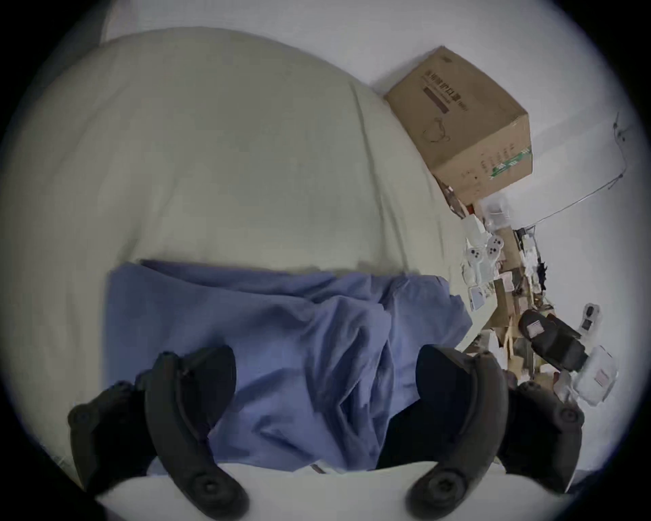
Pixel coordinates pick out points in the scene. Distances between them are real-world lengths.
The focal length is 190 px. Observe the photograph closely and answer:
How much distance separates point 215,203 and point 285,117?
0.20 m

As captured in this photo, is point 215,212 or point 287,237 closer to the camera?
point 215,212

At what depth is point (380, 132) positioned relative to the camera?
1.491ft

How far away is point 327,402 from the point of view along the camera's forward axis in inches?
5.37

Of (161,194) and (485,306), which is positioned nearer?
(161,194)

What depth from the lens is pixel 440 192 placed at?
603mm

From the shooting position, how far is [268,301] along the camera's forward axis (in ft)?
0.48

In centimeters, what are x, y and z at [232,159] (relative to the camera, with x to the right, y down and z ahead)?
(-10.2, -11.2, 17.7)

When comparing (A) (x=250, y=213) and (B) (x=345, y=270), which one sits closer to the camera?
(A) (x=250, y=213)

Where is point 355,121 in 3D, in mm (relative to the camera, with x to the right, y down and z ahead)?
(71, -337, 382)

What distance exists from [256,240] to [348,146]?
26.5 centimetres

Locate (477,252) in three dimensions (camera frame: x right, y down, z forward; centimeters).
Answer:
(54.8, -3.3, 56.0)

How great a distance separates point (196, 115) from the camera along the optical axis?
16.1cm

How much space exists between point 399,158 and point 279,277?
0.48 m

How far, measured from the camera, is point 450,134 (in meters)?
0.54

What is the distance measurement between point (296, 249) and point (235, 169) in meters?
0.11

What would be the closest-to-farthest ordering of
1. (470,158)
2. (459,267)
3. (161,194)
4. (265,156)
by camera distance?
(161,194) → (265,156) → (459,267) → (470,158)

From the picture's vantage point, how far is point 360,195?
0.28 m

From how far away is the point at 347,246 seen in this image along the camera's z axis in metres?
0.23

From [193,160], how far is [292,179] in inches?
4.60

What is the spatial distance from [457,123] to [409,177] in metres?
0.44

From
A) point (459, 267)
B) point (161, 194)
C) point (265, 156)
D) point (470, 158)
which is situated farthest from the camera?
point (470, 158)

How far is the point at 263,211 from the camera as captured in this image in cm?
18.2
